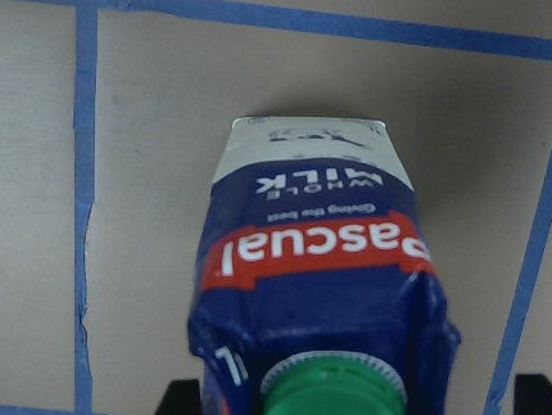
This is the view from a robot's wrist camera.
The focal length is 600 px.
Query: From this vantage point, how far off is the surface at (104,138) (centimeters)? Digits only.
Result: 30.0
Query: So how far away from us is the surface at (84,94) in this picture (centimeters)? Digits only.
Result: 29.3
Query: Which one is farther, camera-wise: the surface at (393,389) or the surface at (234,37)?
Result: surface at (234,37)
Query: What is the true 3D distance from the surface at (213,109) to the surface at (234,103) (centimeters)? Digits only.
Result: 1.1
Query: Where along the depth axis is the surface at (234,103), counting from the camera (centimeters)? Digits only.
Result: 29.2
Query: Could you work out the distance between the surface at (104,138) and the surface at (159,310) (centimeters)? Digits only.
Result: 10.0
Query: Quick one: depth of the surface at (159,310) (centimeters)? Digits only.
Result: 33.5
